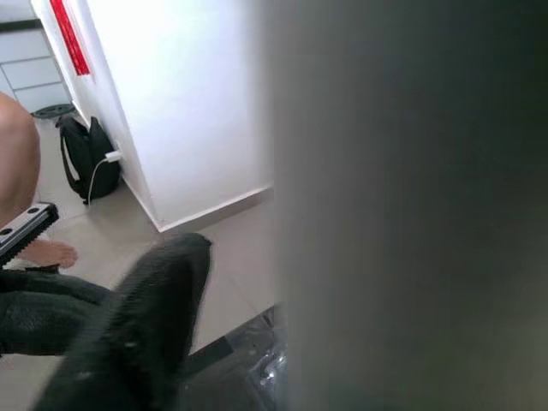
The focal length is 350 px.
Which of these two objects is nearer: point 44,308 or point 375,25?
point 375,25

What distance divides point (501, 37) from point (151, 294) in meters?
0.089

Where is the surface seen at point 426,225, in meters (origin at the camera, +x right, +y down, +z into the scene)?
(0.036, 0.005, 0.082)

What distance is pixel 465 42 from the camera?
74mm

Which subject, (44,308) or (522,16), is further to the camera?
(44,308)

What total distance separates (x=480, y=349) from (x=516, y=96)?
5.6cm

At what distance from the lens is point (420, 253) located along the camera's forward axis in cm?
6.1

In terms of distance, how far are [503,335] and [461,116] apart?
1.92 inches

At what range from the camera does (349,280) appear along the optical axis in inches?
3.74

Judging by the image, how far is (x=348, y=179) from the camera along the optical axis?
99 mm

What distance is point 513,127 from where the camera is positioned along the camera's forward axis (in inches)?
2.77

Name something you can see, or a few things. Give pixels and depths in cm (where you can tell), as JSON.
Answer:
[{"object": "person", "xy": [18, 172], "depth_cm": 88.2}, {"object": "black backpack", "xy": [86, 157]}]

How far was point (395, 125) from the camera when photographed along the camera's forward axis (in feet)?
0.280

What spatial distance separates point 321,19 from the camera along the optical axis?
4.45 inches

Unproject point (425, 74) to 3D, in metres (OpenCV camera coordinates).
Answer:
(0.035, -0.030, 0.080)

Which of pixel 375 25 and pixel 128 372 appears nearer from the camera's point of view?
pixel 128 372

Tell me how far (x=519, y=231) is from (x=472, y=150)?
0.019 m

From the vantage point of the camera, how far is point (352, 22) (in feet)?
0.329
